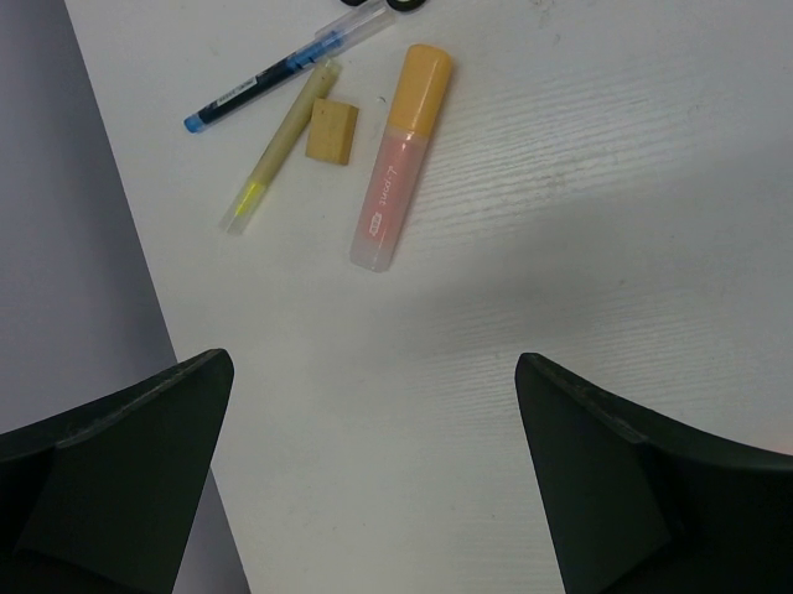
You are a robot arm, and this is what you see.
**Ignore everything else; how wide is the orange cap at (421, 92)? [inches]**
Around 0.9 in across.

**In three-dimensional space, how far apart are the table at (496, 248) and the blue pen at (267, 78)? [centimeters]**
The distance is about 16.1 cm.

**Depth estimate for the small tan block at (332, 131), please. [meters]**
It's roughly 0.263 m from the lens.

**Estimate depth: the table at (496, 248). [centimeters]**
Roughly 25.9 cm.

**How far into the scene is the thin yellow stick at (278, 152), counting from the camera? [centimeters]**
About 28.0 cm.

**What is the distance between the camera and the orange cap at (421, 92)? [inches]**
9.4 in.

